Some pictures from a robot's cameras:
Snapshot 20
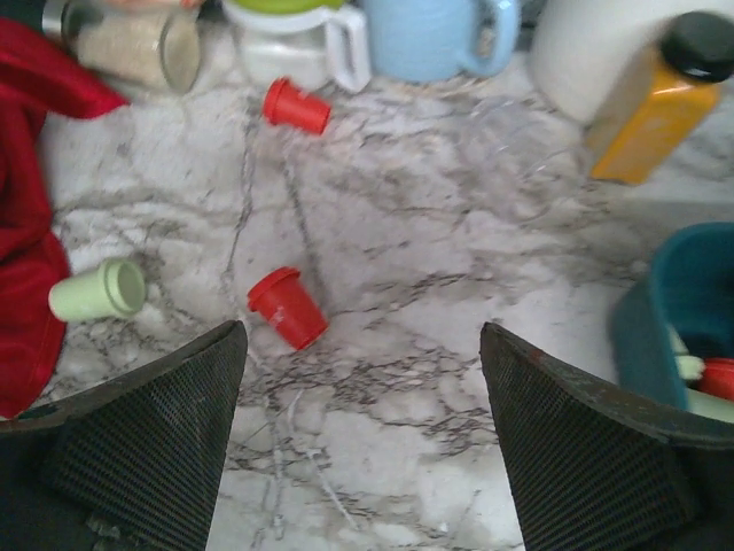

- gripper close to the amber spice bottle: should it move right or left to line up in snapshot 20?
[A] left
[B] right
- B
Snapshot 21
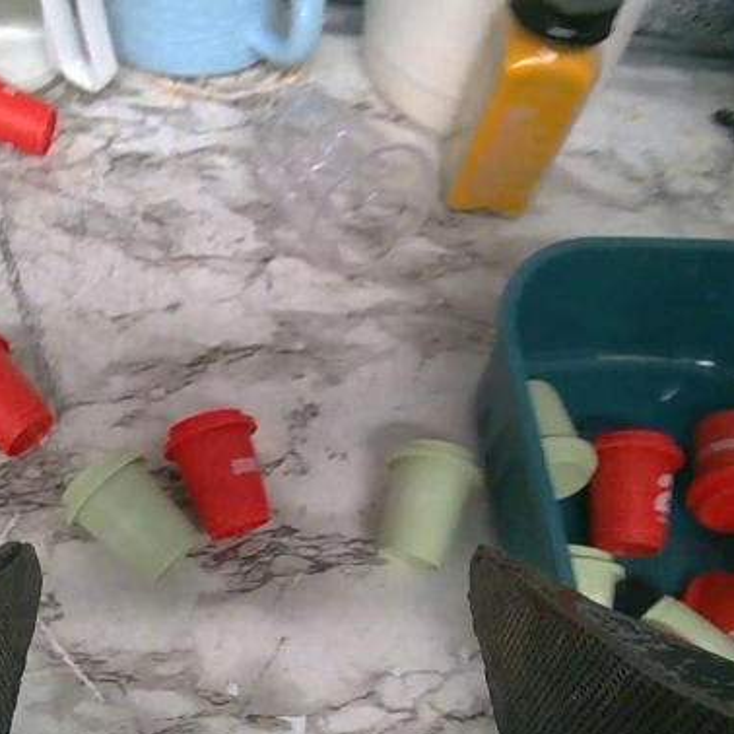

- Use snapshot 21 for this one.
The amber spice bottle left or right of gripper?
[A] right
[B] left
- A
